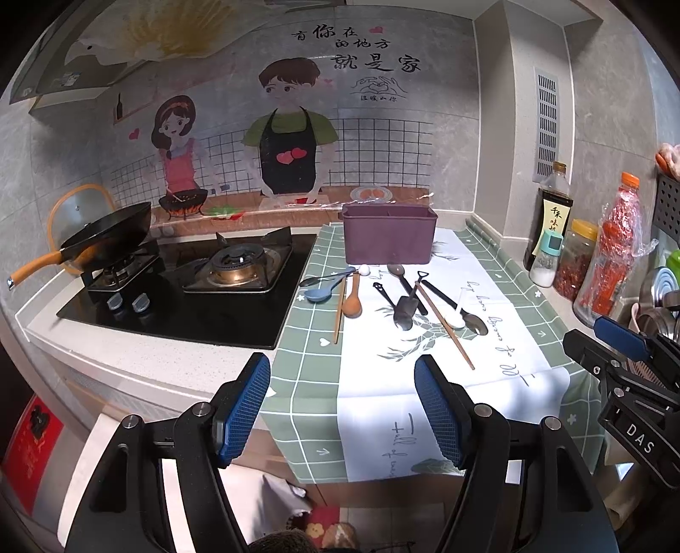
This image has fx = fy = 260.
How much farther the gas hob at (200, 289) is than the chopstick at (446, 326) from the camera: 0.099 meters.
The empty purple utensil box at (390, 238) is at a depth of 0.506 meters.
From the viewpoint of this photo, the metal spoon at (401, 320) is 0.381 meters away.
Of the blue spoon at (322, 294) and the surface at (143, 223), nearest the camera position is the blue spoon at (322, 294).
Seen from the camera, of the wooden spoon at (353, 303) and the surface at (153, 214) the further one is the surface at (153, 214).
The camera sees the surface at (360, 384) at a depth of 0.288 meters.
The distance between the camera and the surface at (253, 391) comes out to 0.091 meters.
Comparing how far the surface at (525, 335) and the surface at (542, 297) are from the camera, the farther is the surface at (542, 297).
